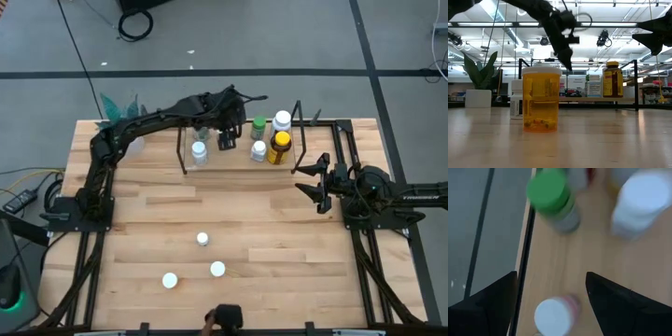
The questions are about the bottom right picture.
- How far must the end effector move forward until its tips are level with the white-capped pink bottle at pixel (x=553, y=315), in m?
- I'd say 0.023 metres.
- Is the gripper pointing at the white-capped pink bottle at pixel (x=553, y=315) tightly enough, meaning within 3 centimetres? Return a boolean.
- false
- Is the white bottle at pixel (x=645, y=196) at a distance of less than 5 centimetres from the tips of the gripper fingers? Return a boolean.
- false
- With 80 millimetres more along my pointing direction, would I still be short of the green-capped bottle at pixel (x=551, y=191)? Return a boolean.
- false
